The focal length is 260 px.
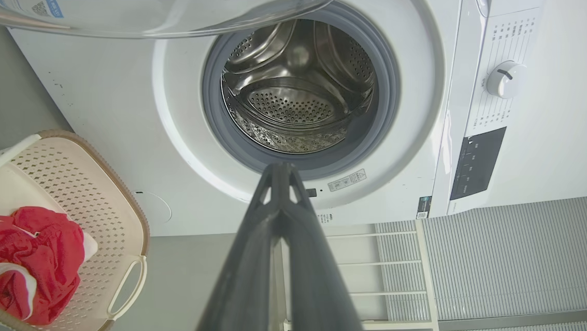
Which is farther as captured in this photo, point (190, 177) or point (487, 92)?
point (190, 177)

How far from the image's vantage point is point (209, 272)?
103.7 centimetres

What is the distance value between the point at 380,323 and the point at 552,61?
1.771 metres

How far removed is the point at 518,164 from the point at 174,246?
946 mm

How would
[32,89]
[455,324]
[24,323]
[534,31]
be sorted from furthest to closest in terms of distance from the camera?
[455,324] → [32,89] → [534,31] → [24,323]

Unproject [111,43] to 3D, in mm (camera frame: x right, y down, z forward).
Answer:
(-291, -194, 383)

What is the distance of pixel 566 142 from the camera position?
0.495 metres

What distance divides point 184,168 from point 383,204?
42.7 cm

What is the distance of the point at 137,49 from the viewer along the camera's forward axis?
1.269ft

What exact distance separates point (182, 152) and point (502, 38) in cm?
57.3

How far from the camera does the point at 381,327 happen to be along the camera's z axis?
1.693 metres

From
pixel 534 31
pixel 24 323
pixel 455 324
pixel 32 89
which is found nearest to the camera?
pixel 24 323

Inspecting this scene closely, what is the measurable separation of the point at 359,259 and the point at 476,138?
5.090ft

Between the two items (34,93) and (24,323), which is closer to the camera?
(24,323)

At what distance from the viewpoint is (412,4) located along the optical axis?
350mm

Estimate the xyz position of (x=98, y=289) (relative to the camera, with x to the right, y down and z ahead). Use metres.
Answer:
(-0.351, 0.224, 0.445)

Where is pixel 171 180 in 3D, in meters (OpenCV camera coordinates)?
(-0.267, 0.034, 0.552)

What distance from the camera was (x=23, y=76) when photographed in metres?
0.421

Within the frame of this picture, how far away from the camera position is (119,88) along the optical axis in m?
0.428

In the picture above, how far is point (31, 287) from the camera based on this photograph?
0.315m

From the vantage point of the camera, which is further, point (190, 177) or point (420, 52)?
point (190, 177)

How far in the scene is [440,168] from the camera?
0.501 metres

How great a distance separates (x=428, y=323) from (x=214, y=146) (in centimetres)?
185.0
